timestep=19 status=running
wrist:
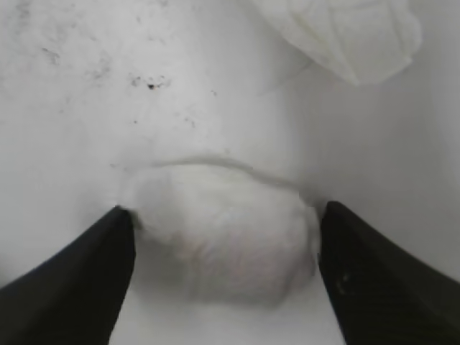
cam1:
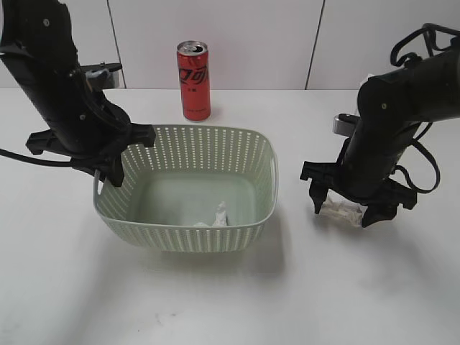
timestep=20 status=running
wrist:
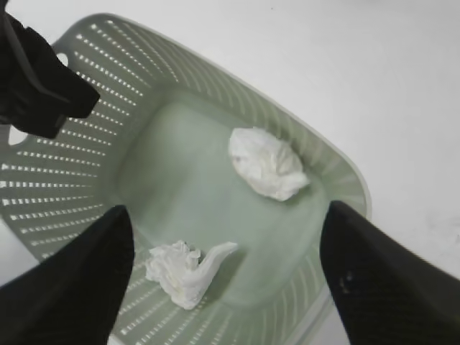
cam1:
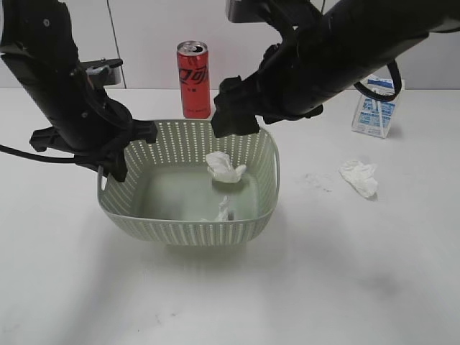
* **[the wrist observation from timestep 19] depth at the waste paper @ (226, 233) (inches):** 4.4
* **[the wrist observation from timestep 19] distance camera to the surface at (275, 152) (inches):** 4.3
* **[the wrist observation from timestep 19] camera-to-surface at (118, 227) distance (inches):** 4.1
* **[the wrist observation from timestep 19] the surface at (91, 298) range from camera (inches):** 3.4
